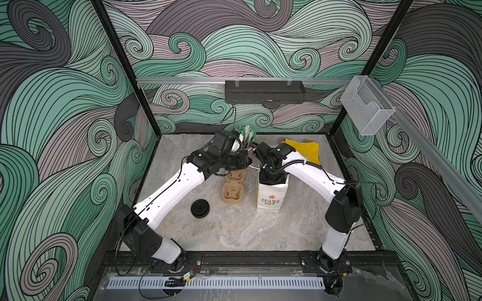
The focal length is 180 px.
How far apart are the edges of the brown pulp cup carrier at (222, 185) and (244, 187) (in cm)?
11.0
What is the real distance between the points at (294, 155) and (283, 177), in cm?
14.7
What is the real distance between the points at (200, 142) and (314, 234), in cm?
81.2
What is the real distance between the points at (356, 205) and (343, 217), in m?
0.079
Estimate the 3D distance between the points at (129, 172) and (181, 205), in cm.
33.0
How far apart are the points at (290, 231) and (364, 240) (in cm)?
32.6
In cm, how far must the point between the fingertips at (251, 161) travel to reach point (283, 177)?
14.2
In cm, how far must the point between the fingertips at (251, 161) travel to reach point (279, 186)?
14.8
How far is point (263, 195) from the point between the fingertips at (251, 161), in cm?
16.4
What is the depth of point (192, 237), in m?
0.818
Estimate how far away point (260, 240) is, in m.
0.813
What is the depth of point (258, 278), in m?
0.718
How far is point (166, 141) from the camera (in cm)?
119.8
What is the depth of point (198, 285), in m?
0.705
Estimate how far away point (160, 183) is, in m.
1.001
